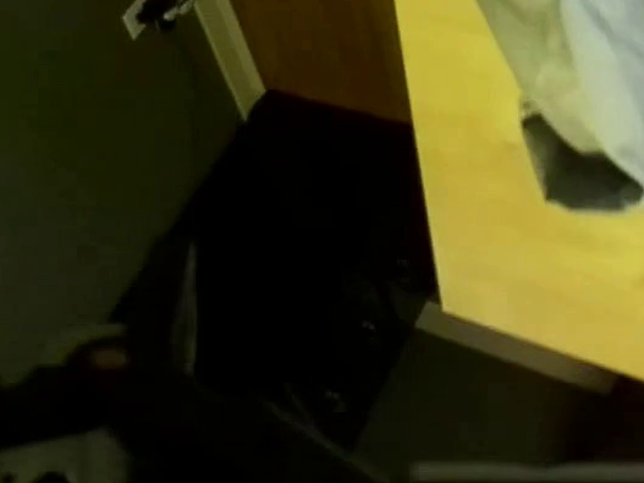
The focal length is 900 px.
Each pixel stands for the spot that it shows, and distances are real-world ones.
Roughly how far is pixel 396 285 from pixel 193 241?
0.496m

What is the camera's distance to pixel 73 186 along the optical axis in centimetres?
179.8

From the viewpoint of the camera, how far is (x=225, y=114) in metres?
2.210

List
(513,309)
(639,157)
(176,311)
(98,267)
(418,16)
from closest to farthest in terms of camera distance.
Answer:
(176,311)
(639,157)
(418,16)
(513,309)
(98,267)

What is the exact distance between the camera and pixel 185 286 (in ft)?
0.468

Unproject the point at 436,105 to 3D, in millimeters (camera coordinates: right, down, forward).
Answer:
(53, -63, 416)

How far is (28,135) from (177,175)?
1.634ft

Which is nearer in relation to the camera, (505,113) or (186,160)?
(505,113)

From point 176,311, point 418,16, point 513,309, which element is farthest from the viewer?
point 513,309

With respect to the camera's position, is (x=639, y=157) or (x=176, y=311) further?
(x=639, y=157)

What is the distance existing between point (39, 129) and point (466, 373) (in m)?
1.348

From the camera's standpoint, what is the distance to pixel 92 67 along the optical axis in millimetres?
1755

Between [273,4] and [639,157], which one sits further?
[273,4]

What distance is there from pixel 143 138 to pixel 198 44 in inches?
10.55

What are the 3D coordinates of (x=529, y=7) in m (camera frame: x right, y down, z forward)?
(0.057, -0.064, 0.247)

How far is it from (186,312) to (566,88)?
0.150 metres

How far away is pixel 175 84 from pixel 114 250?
39.9 cm

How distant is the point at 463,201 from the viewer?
47.0 centimetres

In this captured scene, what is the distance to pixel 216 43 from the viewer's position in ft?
6.857

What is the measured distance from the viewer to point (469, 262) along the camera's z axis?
519 mm

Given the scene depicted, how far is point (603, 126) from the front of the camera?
0.253 m

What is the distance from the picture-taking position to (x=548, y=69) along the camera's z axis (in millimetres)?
254

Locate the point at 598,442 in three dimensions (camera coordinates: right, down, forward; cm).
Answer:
(71.0, 51.5, 242.2)
